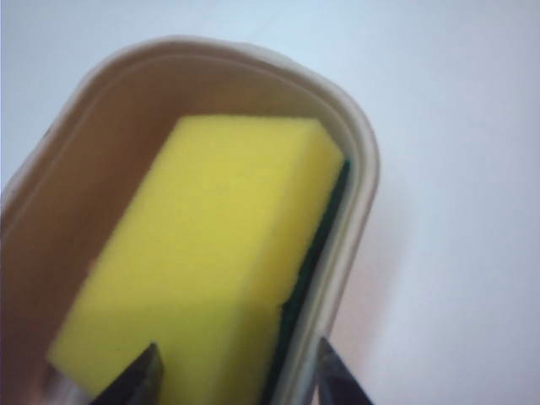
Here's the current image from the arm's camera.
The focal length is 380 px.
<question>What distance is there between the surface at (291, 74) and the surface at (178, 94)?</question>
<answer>4.9 cm.</answer>
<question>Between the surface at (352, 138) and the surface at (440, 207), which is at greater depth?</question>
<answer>The surface at (440, 207).</answer>
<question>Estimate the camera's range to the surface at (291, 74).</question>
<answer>14.9 cm.</answer>
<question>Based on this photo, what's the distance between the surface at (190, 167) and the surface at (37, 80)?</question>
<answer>11.4 cm.</answer>
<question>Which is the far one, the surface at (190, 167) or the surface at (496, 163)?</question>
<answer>The surface at (496, 163).</answer>
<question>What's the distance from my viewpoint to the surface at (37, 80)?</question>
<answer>19.6 cm.</answer>
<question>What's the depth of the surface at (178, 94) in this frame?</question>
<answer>16.3 cm.</answer>
